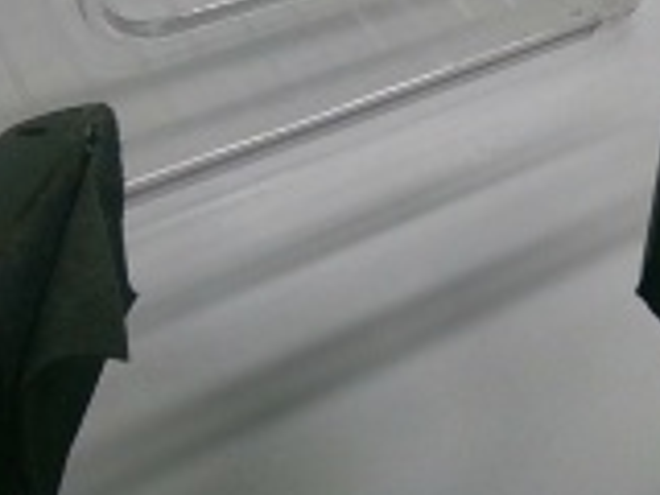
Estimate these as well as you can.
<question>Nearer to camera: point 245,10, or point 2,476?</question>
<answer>Looks like point 2,476.</answer>
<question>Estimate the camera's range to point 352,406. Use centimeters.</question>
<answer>Roughly 13.5 centimeters.</answer>
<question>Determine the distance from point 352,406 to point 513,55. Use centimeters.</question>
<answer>approx 8.0 centimeters</answer>
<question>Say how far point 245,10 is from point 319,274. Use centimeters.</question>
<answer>Roughly 5.5 centimeters in a straight line.</answer>
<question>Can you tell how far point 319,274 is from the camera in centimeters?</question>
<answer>I'd say 14.6 centimeters.</answer>
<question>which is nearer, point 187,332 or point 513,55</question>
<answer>The closer one is point 187,332.</answer>
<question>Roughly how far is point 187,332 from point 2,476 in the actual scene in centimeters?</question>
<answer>I'd say 6.1 centimeters.</answer>
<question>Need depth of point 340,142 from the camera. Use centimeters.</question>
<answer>I'd say 15.9 centimeters.</answer>
